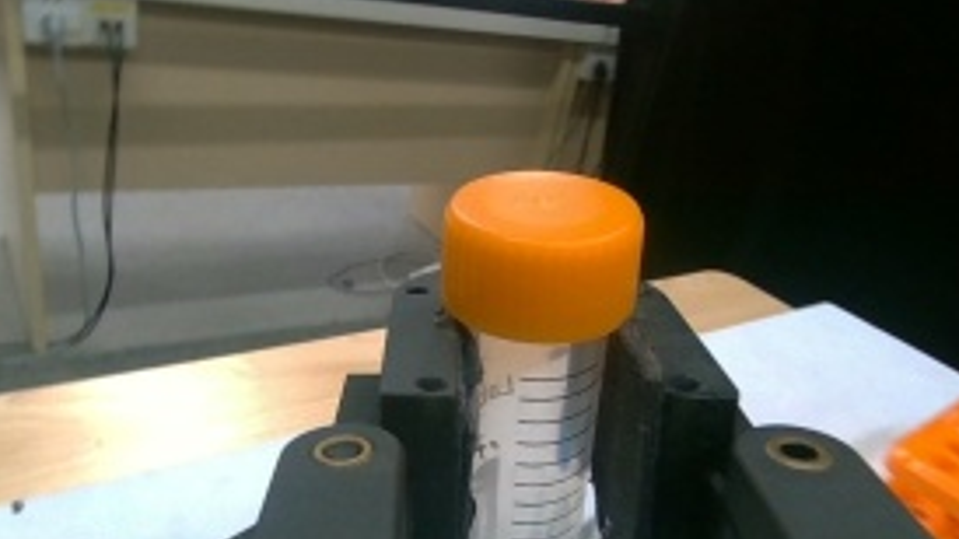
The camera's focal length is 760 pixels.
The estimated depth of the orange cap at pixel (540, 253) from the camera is 8.5 cm.
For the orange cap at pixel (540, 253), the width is 2.4 cm.
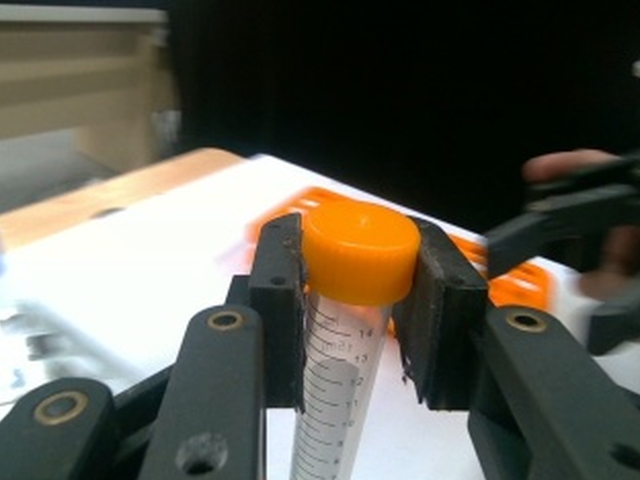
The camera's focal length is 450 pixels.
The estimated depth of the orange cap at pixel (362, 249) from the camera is 8.9 cm.
